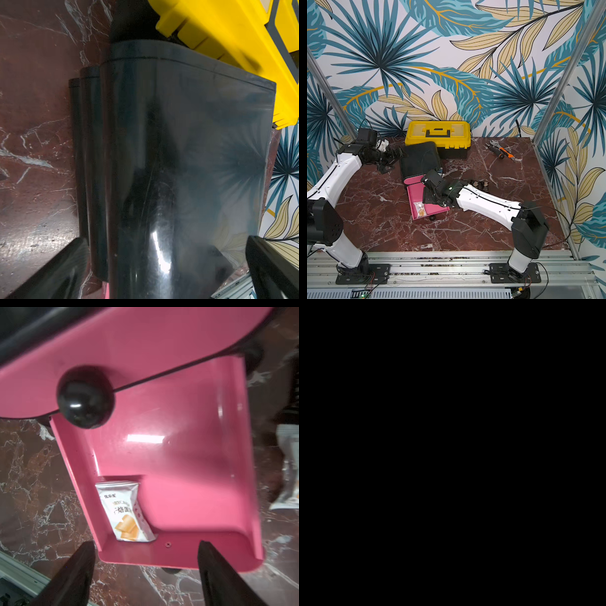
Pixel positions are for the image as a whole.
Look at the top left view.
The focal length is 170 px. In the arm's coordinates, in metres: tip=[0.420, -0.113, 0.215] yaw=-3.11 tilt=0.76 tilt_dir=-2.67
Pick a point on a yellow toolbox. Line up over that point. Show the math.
Yellow toolbox: pixel (238, 39)
Going straight down, the gripper lands at: (154, 233)
Error right in the image ≈ 0.110 m
Error up in the image ≈ 0.136 m
Image right, in the arm's axes = (cos(yaw), sin(yaw)) = (cos(-3.11), sin(-3.11)) = (-1.000, -0.032)
Image up, in the arm's axes = (-sin(yaw), cos(yaw)) = (0.032, -1.000)
Move = error right * image right + error up * image up = 0.110 * (-1.000, -0.032) + 0.136 * (0.032, -1.000) = (-0.106, -0.140) m
New position = tip + move = (0.420, -0.113) + (-0.106, -0.140) = (0.314, -0.253) m
Distance to move = sqrt((-0.106)^2 + (-0.140)^2) = 0.176 m
Lined up before moving (within 0.02 m)? 0.176 >= 0.02, so no
